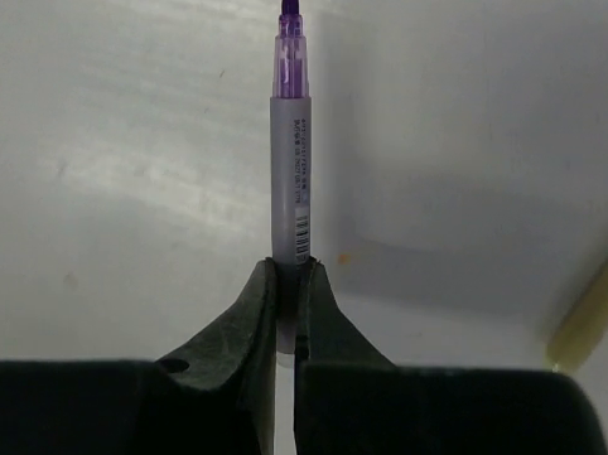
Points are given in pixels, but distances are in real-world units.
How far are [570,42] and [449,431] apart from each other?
0.466 ft

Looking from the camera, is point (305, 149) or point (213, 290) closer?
point (305, 149)

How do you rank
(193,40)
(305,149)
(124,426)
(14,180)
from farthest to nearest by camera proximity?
1. (14,180)
2. (193,40)
3. (305,149)
4. (124,426)

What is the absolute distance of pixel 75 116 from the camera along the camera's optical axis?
16.5 centimetres

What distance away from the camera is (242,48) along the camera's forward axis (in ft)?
0.49

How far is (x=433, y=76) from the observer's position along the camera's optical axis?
0.15 m

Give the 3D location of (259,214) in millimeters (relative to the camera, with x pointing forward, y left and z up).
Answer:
(169, 15, 4)

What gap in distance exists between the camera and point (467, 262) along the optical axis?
0.542 feet

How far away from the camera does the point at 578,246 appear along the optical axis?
15.8 centimetres

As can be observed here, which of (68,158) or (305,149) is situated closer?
(305,149)

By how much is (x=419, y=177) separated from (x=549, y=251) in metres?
0.05

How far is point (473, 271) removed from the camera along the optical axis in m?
0.17

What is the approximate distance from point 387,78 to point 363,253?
5.8 cm

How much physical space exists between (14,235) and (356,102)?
13.5 centimetres

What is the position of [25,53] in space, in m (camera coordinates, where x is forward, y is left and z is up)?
(0.160, 0.091, 0.057)

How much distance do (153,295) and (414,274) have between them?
0.10m

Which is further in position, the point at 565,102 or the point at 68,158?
the point at 68,158

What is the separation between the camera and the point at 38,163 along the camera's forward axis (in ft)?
0.57

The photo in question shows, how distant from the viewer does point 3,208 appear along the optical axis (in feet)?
0.59

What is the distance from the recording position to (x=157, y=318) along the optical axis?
0.19 metres

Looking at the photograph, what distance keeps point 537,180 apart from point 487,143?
0.066ft

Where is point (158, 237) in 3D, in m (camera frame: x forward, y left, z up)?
(0.177, 0.052, -0.004)

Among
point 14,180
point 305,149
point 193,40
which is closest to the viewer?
point 305,149
